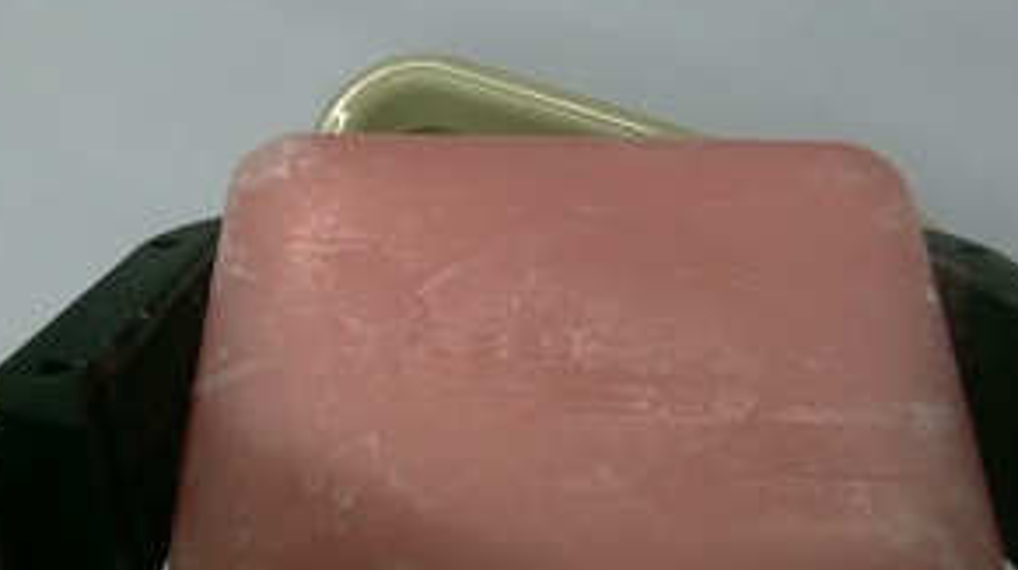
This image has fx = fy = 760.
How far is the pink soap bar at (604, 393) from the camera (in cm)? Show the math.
Actual size: about 7.1 cm
Opposite edges: (197, 393), (960, 393)
Apparent size = 960 - 197 = 763 px
Distance from the camera = focal length * actual size / apparent size = 760 * 7.1 / 763 = 7.1 cm
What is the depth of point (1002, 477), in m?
0.07
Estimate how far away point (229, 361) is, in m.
0.07
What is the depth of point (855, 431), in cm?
6.7
